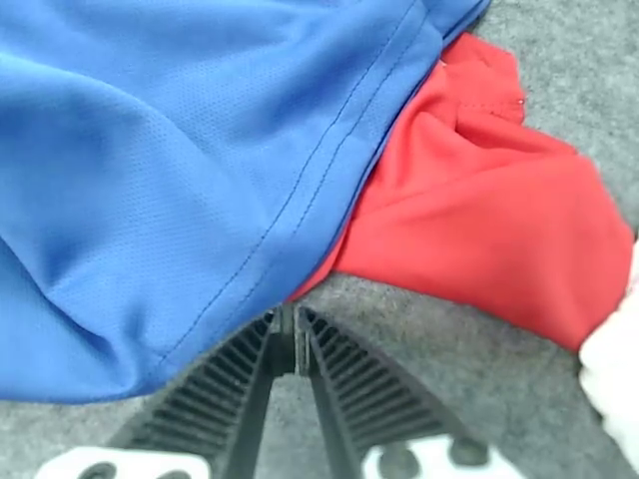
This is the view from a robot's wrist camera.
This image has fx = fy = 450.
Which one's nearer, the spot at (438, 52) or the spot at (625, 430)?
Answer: the spot at (625, 430)
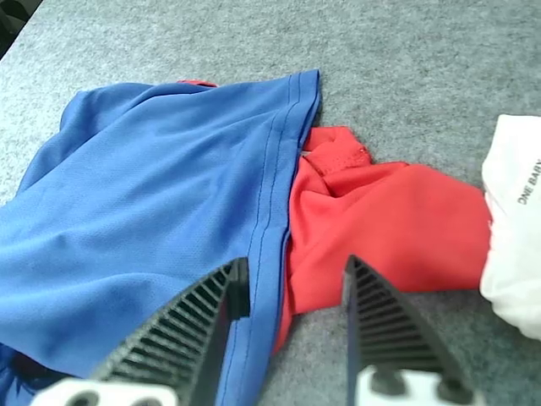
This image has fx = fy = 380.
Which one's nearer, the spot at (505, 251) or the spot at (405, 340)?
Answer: the spot at (405, 340)
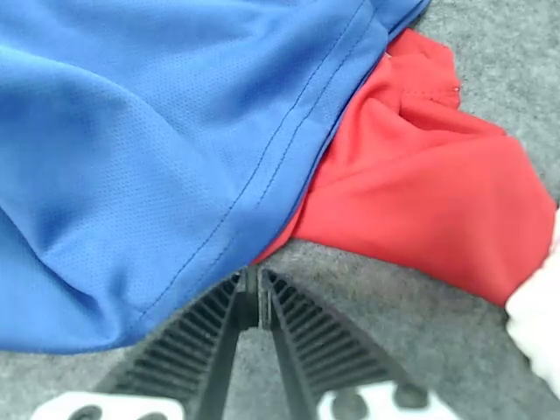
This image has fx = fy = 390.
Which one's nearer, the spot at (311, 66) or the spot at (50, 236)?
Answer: the spot at (50, 236)
